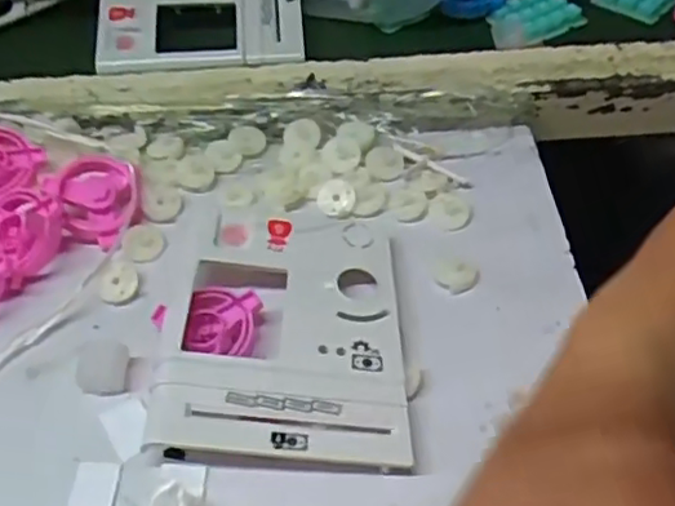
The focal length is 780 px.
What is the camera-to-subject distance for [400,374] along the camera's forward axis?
0.368 metres

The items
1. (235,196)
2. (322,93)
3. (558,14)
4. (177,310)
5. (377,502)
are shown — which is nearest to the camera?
(377,502)

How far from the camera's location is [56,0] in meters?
0.567

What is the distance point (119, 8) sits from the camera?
0.550 m

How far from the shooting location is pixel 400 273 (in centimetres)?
42.0

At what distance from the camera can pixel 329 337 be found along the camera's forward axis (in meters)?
0.375

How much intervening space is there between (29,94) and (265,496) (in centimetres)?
31.8

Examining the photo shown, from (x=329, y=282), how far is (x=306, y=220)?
0.049 meters

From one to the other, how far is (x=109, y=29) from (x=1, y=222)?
183mm

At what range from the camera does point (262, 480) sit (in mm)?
349

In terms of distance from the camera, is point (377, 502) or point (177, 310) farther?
point (177, 310)

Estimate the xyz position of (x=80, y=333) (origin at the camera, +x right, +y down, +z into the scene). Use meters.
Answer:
(-0.132, 0.042, 0.398)

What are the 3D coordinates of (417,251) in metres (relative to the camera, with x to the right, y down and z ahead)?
(0.045, -0.001, 0.432)

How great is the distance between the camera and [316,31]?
587 millimetres

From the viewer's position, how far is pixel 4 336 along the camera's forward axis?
40.2 cm

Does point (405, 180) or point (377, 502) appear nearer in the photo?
point (377, 502)

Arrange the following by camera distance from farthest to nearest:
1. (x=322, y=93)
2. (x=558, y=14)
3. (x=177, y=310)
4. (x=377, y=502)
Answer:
(x=558, y=14), (x=322, y=93), (x=177, y=310), (x=377, y=502)

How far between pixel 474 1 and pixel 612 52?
0.344ft

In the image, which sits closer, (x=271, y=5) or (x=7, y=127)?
(x=7, y=127)

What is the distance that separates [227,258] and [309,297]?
0.047 m

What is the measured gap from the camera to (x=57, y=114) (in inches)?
19.38

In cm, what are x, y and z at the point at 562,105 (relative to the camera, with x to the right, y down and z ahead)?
(14.8, -9.7, 51.2)

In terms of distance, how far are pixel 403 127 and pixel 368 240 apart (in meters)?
0.105
